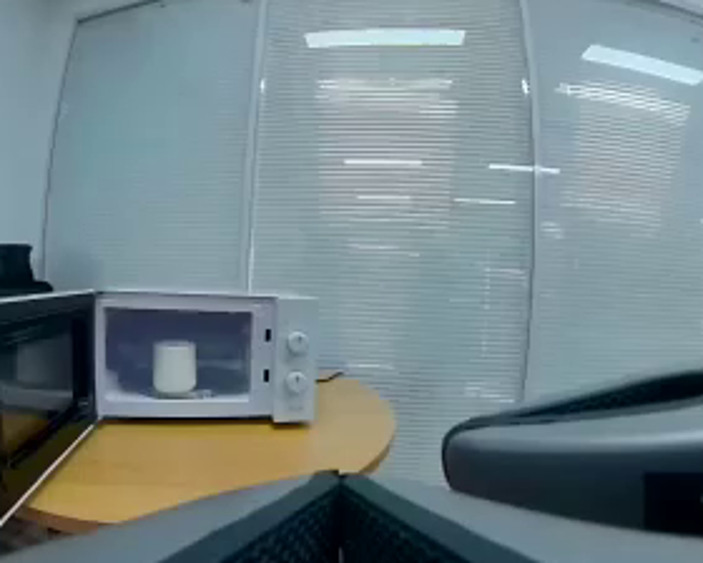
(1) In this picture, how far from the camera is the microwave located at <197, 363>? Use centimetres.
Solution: 76 centimetres
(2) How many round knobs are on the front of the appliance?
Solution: two
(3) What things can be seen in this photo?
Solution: microwave, white cup, round table, blinds, gripper
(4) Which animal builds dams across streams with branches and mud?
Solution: beaver
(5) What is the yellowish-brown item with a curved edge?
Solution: a wooden table
